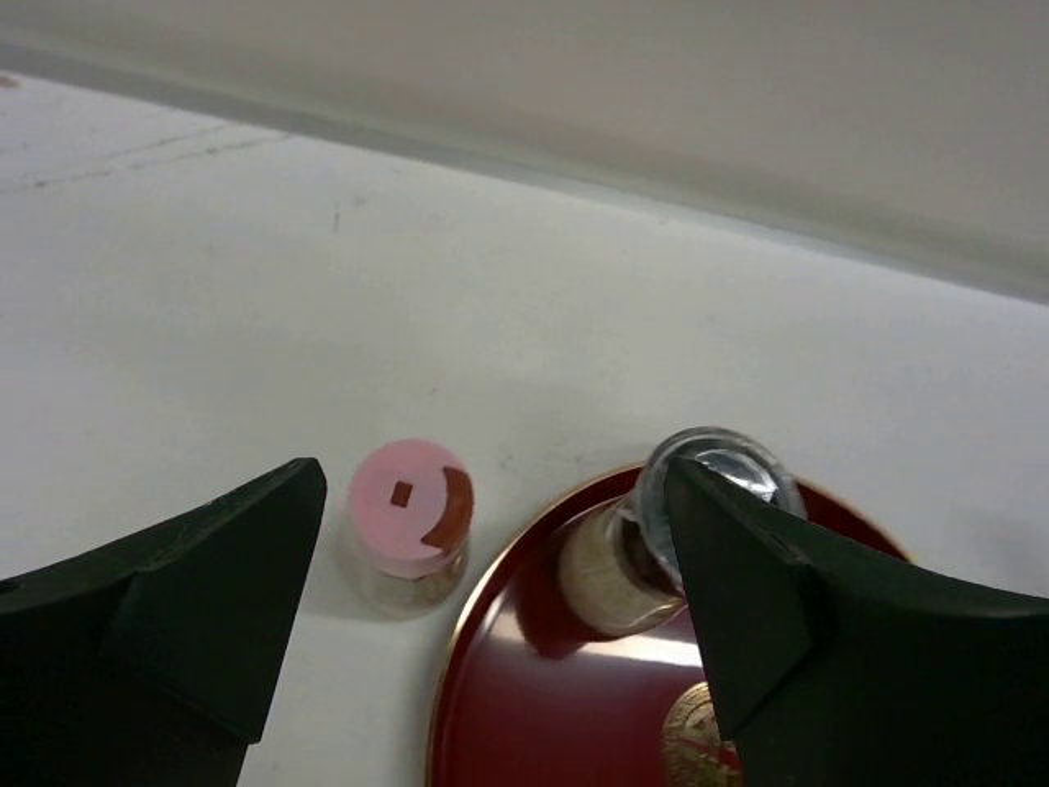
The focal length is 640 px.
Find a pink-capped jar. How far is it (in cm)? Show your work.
Pixel: (410, 491)
Edges: (351, 527), (467, 527)
Apparent span = 467 − 351 = 116 px
Physical span ≈ 4.2 cm
Depth = focal length × physical span ÷ apparent span = 640 × 4.2 ÷ 116 = 23.2 cm
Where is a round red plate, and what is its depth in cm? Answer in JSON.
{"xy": [548, 704], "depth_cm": 31.1}
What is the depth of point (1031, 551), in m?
0.40
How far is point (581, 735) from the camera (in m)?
0.31
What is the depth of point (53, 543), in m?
0.30
